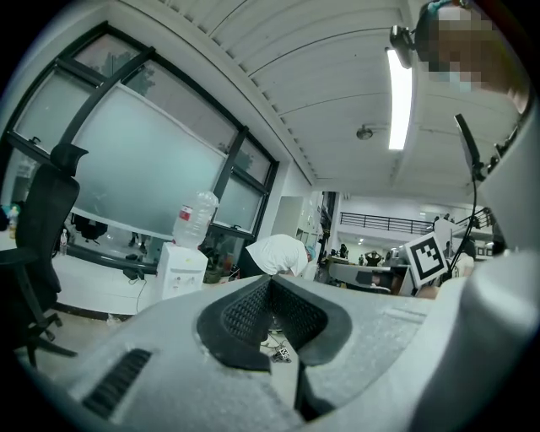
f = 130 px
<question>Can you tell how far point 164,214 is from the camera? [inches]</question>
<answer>The camera is 43.7 in from point 164,214.</answer>
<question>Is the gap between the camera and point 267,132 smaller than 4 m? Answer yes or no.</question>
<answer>Yes</answer>
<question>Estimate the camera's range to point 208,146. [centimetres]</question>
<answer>138.8 cm.</answer>
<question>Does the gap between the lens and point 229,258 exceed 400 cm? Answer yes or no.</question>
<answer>No</answer>
